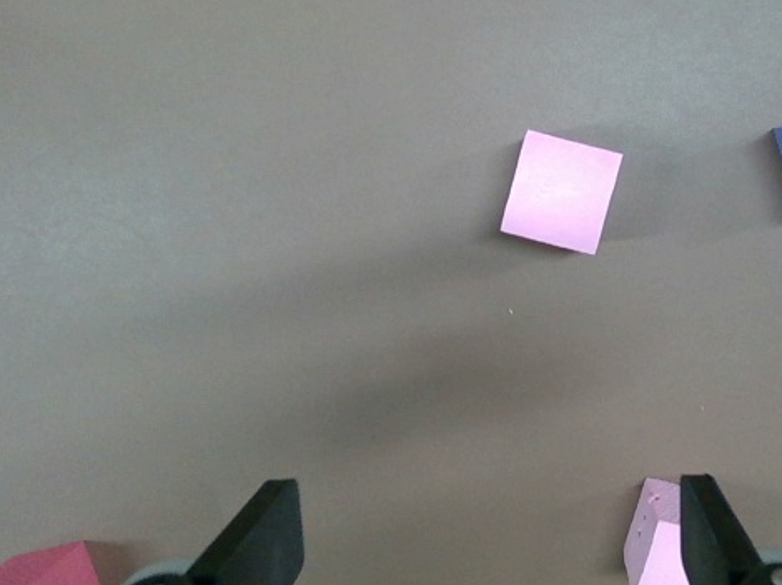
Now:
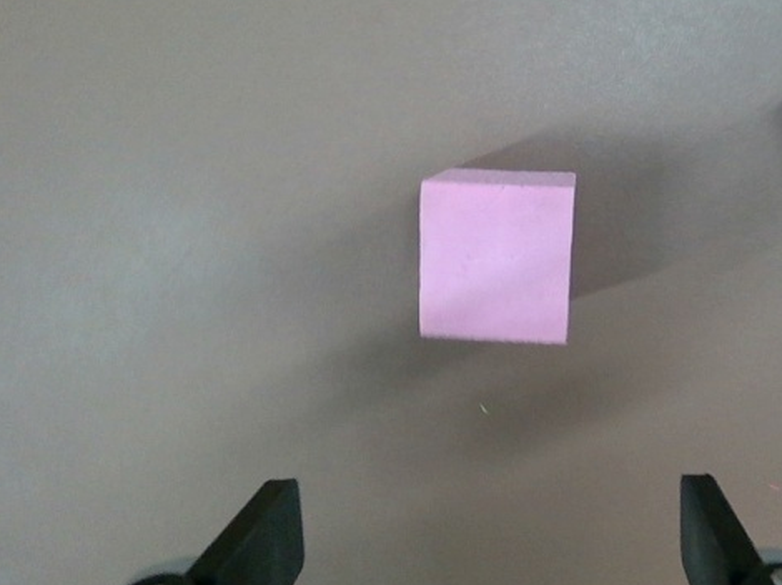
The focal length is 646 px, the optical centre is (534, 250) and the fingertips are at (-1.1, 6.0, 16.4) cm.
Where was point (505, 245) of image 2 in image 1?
[571, 181]
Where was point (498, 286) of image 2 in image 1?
[560, 208]
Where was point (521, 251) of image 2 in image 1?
[580, 188]
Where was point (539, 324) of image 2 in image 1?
[581, 238]
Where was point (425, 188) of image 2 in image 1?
[529, 135]
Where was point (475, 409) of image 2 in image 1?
[505, 310]
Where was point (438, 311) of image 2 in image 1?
[516, 217]
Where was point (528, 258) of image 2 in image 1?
[584, 193]
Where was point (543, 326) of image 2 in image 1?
[583, 240]
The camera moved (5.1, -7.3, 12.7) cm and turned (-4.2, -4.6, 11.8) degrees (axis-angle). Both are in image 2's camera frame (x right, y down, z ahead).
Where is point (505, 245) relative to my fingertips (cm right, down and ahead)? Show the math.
In image 1: (571, 181)
Lens distortion: small
With the camera's turn undone = (571, 181) rotated by (4.2, 4.6, -11.8) degrees = (604, 121)
Disparity in y = 121 − 245 = -124 px
Pixels from centre = 121 − 250 = -129 px
Depth = (focal length × move down − pixels from centre × move ahead) ÷ disparity = (646 × (-7.3) − (-129) × 12.7) ÷ (-124) = (-4715.8 − (-1638.3)) ÷ (-124) = -3077.5 ÷ (-124) = 24.8 cm
Right of the camera = (x − centre x) × depth ÷ focal length = (505 − 534) × 24.8 ÷ 646 = -1.1 cm
Down from the camera = (y − centre y) × depth ÷ focal length = (245 − 250) × 24.8 ÷ 646 = -0.2 cm
From the fingertips = (right, down, depth) − fingertips = (-1.1, -0.2, 24.8) − (-1.1, 6.0, 16.4) = (0.0, -6.2, 8.4) cm
Between the fingers? no
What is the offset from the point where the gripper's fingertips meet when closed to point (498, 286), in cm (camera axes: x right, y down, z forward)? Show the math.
In image 1: (560, 208)
Lens distortion: small
With the camera's turn undone = (560, 208) rotated by (4.2, 4.6, -11.8) degrees = (598, 150)
Disparity in y = 150 − 286 = -136 px
Pixels from centre = 150 − 250 = -100 px
Depth = (focal length × move down − pixels from centre × move ahead) ÷ disparity = (646 × (-7.3) − (-100) × 12.7) ÷ (-136) = (-4715.8 − (-1270)) ÷ (-136) = -3445.8 ÷ (-136) = 25.3 cm
Right of the camera = (x − centre x) × depth ÷ focal length = (498 − 534) × 25.3 ÷ 646 = -1.4 cm
Down from the camera = (y − centre y) × depth ÷ focal length = (286 − 250) × 25.3 ÷ 646 = 1.4 cm
From the fingertips = (right, down, depth) − fingertips = (-1.4, 1.4, 25.3) − (-1.1, 6.0, 16.4) = (-0.3, -4.6, 8.9) cm
Between the fingers? no
